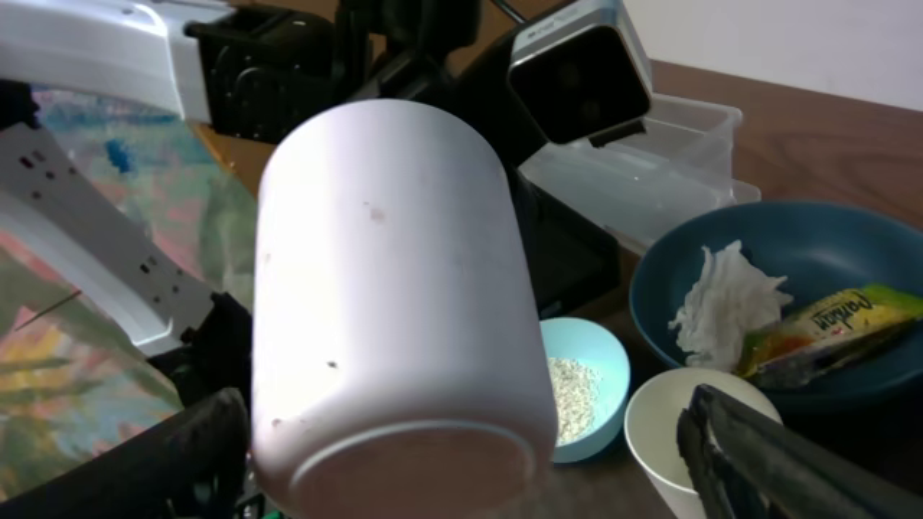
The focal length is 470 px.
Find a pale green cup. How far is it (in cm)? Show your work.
Pixel: (606, 359)
Edges: (583, 320), (596, 454)
Size in the image = sqrt((596 - 583)^2 + (454 - 320)^2) = 135 px
Real size ≈ 10.1 cm
Distance = focal length * real size / size in the image = 470 * 10.1 / 135 = 35.2 cm
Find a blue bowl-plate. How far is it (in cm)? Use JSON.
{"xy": [780, 260], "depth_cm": 39.5}
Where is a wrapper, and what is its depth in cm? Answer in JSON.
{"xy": [834, 320], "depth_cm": 32.7}
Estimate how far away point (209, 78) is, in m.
0.242
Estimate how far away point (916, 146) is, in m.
0.445
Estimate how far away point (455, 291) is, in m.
0.092
